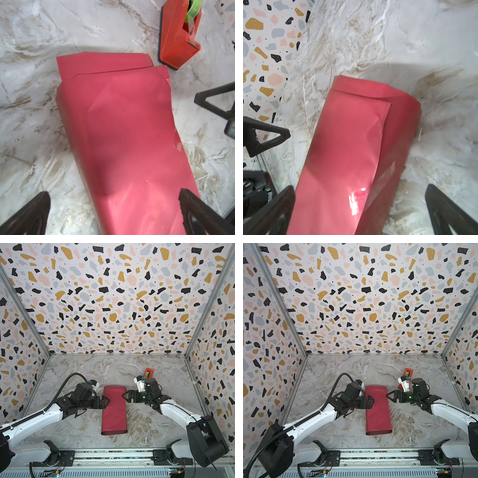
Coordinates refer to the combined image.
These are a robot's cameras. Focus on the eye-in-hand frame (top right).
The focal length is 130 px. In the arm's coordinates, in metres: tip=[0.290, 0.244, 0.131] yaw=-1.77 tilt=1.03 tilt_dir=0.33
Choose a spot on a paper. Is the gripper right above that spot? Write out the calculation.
Paper: pixel (354, 146)
Where the gripper would land: (414, 181)
Error right in the image ≈ -0.034 m
Error up in the image ≈ 0.037 m
Image right, in the arm's axes = (cos(yaw), sin(yaw)) = (cos(-1.77), sin(-1.77)) = (-0.198, -0.980)
Image up, in the arm's axes = (-sin(yaw), cos(yaw)) = (0.980, -0.198)
Move = error right · image right + error up · image up = -0.034 · (-0.198, -0.980) + 0.037 · (0.980, -0.198) = (0.043, 0.026) m
New position = tip + move = (0.290, 0.244) + (0.043, 0.026) = (0.333, 0.270) m
Length of the move = √(0.043² + 0.026²) = 0.050 m
Lined up (within 0.02 m)? 0.050 ≥ 0.02, so no
